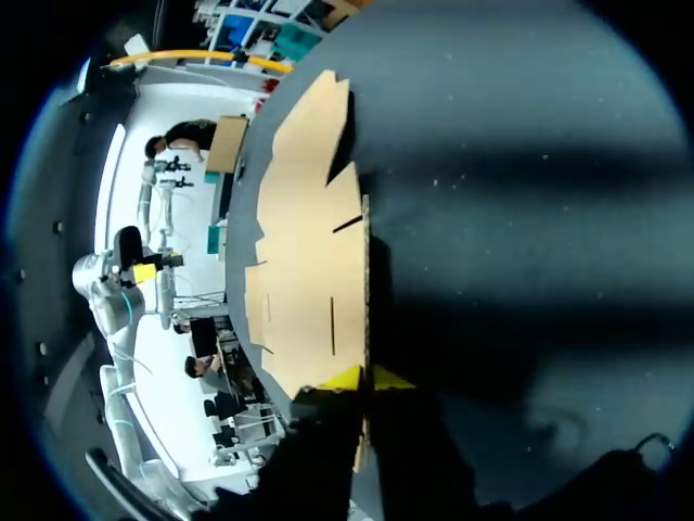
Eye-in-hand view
| the flat box at (305, 262) / the table at (521, 217) distance (millimetres) | 180 |
| range to point (238, 104) (millimetres) | 2264 |
| the flat box at (305, 262) camera distance (millimetres) | 210 |
| closest to lens, the table at (521, 217) or point (168, 312) | table at (521, 217) |
| z offset point (293, 245) from point (513, 307) (millimetres) | 146 |
| measured depth of point (402, 390) (millimetres) | 83 |
| depth at point (490, 219) (millimetres) | 91 |
| point (402, 390) ↔ point (168, 312) distance (millimetres) | 1852 |
